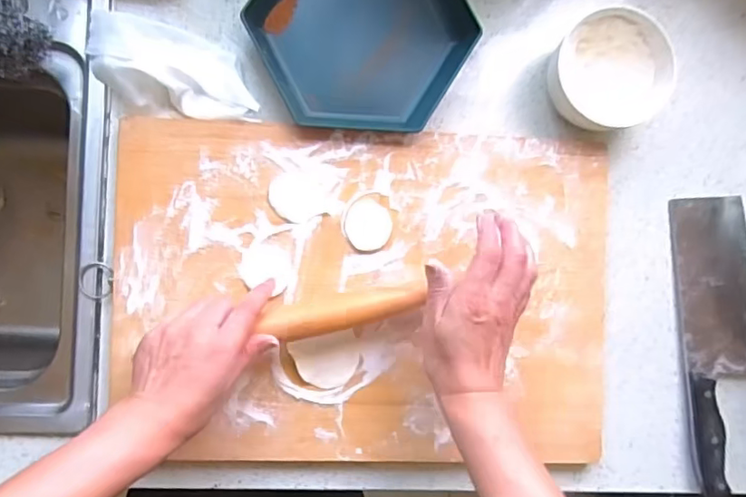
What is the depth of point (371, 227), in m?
0.525
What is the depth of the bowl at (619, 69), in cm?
54.0
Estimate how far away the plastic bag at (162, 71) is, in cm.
51.9
